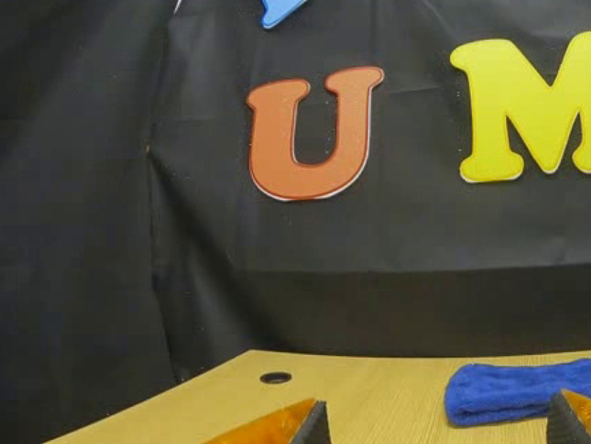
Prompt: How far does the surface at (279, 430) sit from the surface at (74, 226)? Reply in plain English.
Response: I'd say 0.853m.

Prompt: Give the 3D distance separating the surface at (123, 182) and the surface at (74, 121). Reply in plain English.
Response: Approximately 0.196m.

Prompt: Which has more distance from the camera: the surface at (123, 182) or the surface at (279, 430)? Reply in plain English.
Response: the surface at (123, 182)

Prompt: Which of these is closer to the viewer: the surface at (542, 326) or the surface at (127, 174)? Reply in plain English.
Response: The surface at (542, 326) is closer to the camera.

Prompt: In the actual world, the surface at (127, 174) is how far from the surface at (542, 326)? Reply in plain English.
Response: Approximately 0.899m.

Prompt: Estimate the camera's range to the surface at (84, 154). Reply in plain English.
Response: The surface at (84, 154) sits about 0.866m away.

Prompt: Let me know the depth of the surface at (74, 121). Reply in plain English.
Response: It's 0.850m away.

